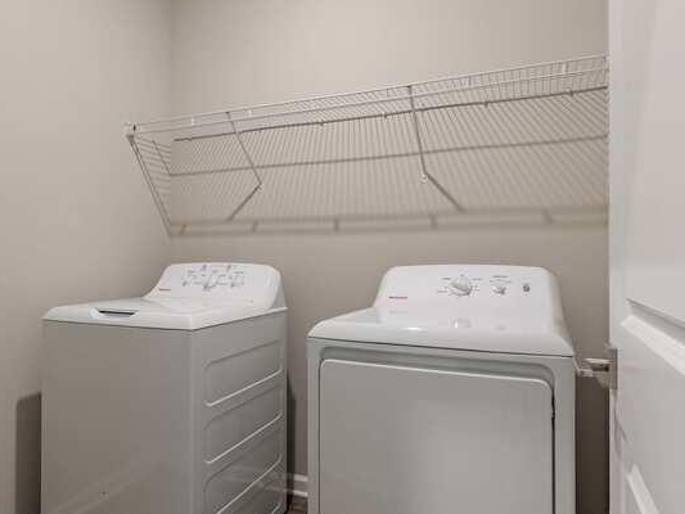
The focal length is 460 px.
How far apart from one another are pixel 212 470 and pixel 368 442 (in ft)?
1.94

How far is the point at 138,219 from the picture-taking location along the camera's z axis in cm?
224

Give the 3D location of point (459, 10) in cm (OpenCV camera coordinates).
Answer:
(49, -103, 196)

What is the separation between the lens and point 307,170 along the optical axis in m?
2.20

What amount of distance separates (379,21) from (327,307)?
1.31 metres

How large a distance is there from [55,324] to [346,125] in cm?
144

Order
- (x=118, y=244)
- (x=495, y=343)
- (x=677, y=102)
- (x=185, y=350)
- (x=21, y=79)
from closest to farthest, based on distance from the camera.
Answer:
(x=677, y=102) → (x=495, y=343) → (x=185, y=350) → (x=21, y=79) → (x=118, y=244)

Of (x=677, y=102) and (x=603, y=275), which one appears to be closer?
(x=677, y=102)

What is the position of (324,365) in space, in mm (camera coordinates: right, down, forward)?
(-53, 312, 1327)

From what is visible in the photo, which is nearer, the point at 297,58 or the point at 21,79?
the point at 21,79

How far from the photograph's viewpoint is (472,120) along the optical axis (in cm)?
195

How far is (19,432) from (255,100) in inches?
68.5

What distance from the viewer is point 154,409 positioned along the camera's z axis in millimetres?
1456

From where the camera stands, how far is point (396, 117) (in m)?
2.05

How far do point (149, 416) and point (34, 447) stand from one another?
664mm

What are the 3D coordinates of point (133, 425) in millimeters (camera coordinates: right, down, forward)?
(-683, 551, 1481)

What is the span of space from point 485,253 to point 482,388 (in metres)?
0.85

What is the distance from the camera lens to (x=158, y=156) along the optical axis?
2.38m

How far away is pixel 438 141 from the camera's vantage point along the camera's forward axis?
200 centimetres

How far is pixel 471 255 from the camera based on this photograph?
1.94 m

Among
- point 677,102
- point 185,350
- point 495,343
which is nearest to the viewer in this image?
point 677,102

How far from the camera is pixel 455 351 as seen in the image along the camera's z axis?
120cm

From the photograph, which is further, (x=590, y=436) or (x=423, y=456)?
(x=590, y=436)
